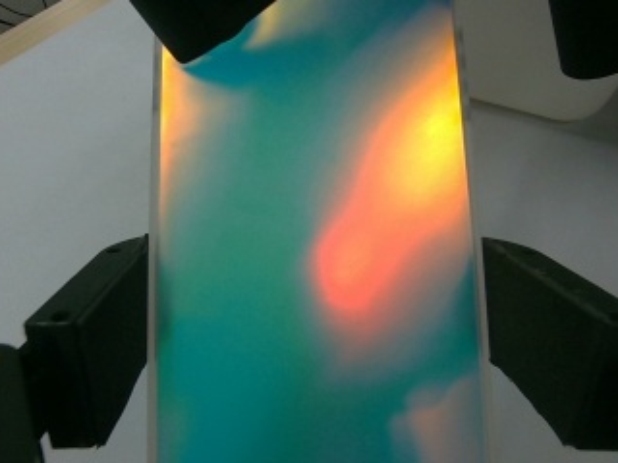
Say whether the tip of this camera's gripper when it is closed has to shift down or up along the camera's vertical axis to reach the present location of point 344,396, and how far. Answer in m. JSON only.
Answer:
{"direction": "down", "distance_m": 0.026}

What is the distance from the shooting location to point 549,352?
77 mm

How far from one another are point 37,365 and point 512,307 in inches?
3.38

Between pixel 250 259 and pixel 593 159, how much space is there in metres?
0.22

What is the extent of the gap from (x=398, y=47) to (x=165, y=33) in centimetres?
4.7

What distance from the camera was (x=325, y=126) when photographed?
8.6 centimetres

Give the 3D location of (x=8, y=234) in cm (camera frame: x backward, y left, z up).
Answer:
(-20.8, 15.9, -0.2)

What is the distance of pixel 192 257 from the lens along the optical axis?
0.08 metres

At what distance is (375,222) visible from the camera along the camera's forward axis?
8.5 centimetres

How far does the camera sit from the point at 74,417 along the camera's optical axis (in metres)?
0.06

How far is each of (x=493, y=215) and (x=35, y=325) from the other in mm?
198

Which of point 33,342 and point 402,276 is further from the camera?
point 402,276

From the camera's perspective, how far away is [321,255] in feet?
0.28

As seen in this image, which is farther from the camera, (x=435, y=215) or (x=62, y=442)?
(x=435, y=215)

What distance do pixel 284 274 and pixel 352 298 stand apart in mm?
14

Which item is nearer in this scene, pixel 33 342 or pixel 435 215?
pixel 33 342

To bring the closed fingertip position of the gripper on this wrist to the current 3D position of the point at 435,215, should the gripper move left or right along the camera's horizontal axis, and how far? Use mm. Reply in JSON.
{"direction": "right", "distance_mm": 23}

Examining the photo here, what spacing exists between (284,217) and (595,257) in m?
0.17

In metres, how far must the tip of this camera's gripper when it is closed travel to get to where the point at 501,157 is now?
0.16

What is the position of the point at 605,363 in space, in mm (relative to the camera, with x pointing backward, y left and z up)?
(-67, -45, -20)

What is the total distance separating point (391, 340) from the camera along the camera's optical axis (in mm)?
84

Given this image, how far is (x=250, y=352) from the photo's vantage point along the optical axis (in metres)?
0.08

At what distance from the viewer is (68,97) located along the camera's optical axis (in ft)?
0.92

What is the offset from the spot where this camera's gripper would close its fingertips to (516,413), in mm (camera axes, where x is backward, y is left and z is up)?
(-43, -72, -59)

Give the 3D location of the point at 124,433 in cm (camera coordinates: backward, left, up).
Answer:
(-14.9, 6.8, -7.5)
